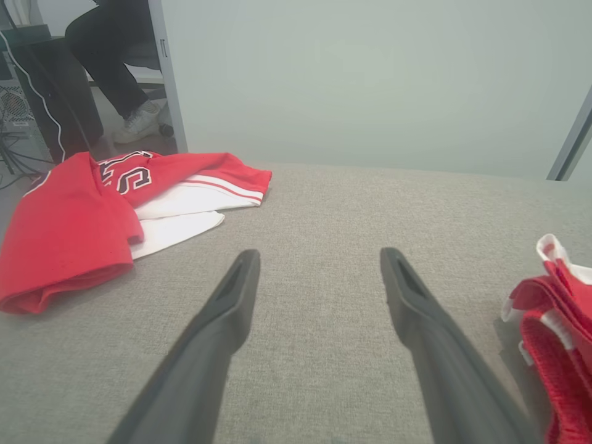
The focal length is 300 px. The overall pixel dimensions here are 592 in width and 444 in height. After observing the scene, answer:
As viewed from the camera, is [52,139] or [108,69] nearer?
[52,139]

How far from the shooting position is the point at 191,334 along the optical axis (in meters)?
0.073

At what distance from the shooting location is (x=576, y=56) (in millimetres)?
600

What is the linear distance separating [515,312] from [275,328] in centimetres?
17.3

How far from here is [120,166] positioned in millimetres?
346

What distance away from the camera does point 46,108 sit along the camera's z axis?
1238 mm

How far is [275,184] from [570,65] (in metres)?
0.727

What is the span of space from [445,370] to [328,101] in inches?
29.36

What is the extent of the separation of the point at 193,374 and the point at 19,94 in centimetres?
150.5

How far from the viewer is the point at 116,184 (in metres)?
0.338

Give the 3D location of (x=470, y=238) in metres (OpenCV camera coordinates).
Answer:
(0.182, 0.017, 0.301)

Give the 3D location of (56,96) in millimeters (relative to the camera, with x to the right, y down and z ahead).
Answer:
(-968, -508, 1307)

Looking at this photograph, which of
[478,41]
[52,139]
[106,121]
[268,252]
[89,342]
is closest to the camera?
[89,342]

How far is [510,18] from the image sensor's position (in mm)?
586

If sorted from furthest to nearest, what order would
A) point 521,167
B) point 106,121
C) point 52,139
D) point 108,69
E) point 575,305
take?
1. point 106,121
2. point 108,69
3. point 52,139
4. point 521,167
5. point 575,305

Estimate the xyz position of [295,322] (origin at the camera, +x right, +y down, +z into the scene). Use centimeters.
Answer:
(0.0, 7.6, 22.5)

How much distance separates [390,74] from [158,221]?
602mm

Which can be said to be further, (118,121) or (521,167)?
(118,121)

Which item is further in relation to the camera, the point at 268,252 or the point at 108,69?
the point at 108,69

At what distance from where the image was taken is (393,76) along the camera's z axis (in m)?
0.681

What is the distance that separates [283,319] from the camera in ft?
0.747

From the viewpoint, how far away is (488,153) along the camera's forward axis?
74.4 cm

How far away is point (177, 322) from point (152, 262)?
0.077 m
